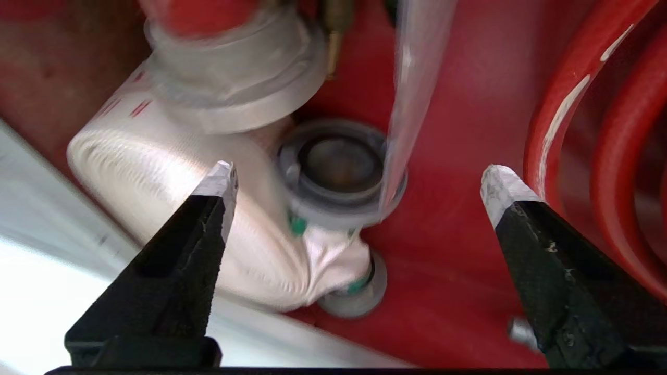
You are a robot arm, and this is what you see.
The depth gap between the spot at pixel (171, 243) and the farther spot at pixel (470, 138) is 19.5 cm.
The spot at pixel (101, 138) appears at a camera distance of 23.8 cm.
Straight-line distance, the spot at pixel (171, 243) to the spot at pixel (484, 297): 45.6 cm.
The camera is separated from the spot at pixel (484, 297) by 45.0 cm.
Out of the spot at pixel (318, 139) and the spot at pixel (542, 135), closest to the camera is the spot at pixel (542, 135).
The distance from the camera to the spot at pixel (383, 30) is 24.1 cm.
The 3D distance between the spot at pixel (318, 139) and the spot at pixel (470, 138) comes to 12.7 cm.
